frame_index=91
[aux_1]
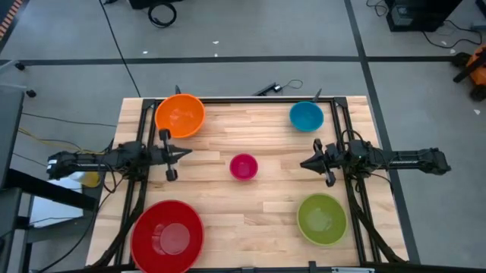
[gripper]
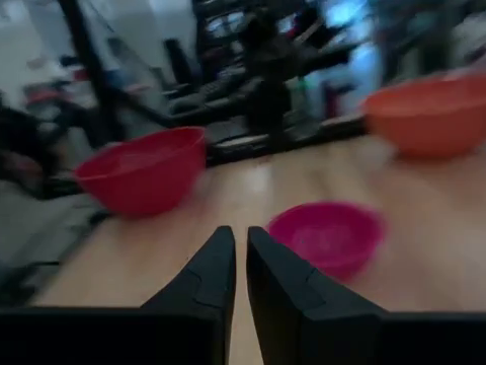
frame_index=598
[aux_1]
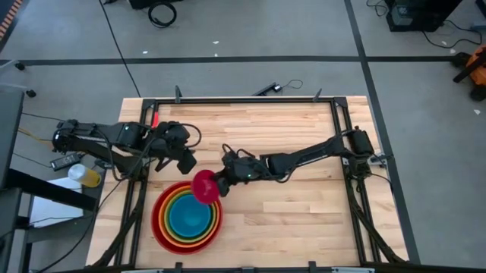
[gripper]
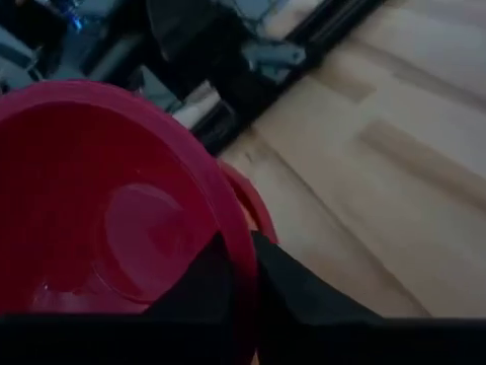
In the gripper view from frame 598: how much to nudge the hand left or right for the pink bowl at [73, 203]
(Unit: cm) 6.8 left
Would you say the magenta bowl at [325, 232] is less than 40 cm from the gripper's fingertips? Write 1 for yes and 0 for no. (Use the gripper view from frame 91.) 1
